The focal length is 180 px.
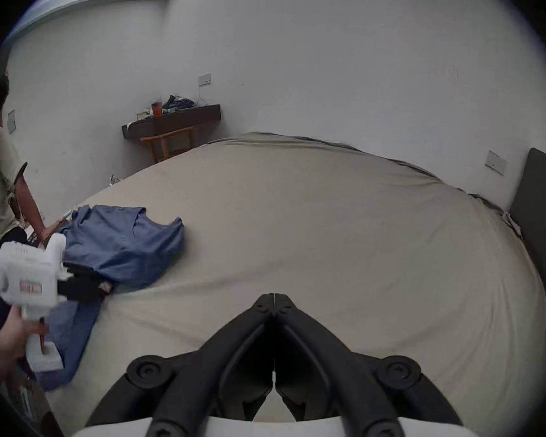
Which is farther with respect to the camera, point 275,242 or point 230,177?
point 230,177

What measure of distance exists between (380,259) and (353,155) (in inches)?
29.07

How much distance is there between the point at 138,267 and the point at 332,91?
117.6cm

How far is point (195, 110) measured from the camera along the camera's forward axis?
1.15m

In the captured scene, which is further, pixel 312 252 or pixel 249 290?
pixel 312 252

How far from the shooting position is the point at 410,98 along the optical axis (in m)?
0.64

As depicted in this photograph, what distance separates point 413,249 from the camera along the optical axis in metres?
0.32

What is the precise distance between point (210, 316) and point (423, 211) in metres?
0.64

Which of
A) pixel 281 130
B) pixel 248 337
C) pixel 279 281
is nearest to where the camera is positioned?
pixel 248 337

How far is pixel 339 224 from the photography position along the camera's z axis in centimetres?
39.8

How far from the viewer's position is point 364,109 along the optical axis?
32.24 inches

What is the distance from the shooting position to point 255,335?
7.1cm

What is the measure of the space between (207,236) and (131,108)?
2072 mm

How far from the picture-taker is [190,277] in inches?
10.84

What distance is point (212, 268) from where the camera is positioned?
0.29 m

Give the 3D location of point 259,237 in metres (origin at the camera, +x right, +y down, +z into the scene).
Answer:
(-0.027, 0.038, 0.361)

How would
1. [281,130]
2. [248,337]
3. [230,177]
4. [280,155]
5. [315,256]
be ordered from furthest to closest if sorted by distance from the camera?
[281,130]
[280,155]
[230,177]
[315,256]
[248,337]

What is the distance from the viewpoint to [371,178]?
24.67 inches

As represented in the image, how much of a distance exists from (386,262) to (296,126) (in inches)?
41.64

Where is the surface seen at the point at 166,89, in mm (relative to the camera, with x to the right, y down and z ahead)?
(-1235, -1500, 1523)

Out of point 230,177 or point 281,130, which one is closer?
point 230,177

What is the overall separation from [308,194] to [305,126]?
776 mm

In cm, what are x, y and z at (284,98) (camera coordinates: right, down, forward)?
(7.2, -79.1, 103.2)
